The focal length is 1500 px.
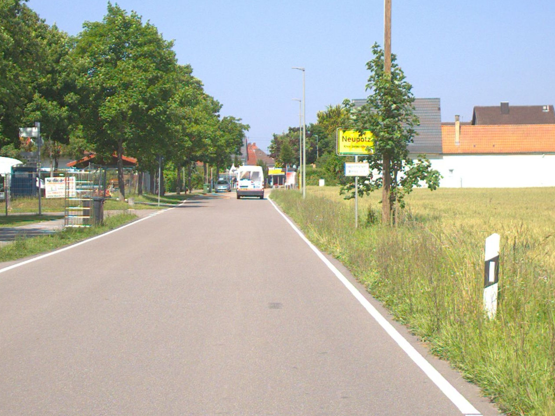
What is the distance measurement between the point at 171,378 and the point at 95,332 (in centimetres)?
368

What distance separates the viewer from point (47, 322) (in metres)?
16.5

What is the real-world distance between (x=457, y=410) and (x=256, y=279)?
520 inches

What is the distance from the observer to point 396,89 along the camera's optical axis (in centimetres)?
3713

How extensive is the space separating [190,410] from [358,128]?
27620 mm

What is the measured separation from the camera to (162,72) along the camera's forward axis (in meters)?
79.4

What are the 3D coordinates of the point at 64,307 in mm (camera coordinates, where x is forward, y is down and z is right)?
(18235, 1201, -2588)

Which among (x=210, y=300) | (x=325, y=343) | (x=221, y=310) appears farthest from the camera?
(x=210, y=300)

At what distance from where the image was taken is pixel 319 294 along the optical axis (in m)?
20.2

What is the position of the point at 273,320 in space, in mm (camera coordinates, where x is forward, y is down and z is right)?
(16787, 1253, -46)

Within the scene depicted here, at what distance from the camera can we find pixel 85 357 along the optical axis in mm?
13178

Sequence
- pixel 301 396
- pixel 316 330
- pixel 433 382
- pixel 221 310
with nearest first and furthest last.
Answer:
1. pixel 301 396
2. pixel 433 382
3. pixel 316 330
4. pixel 221 310

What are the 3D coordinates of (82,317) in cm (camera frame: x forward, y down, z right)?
(1711, 124, -223)

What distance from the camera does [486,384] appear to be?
11.4 meters

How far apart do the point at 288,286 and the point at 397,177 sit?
52.3ft

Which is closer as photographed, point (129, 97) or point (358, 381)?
point (358, 381)

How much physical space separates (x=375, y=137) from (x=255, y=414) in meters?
27.9

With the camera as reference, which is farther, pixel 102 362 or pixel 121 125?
pixel 121 125

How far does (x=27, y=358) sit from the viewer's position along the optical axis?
13.1 metres

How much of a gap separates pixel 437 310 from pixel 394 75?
2232cm

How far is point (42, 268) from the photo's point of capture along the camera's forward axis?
25.9 m

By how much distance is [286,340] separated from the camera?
14.6 meters

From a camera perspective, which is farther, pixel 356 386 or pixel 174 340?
pixel 174 340
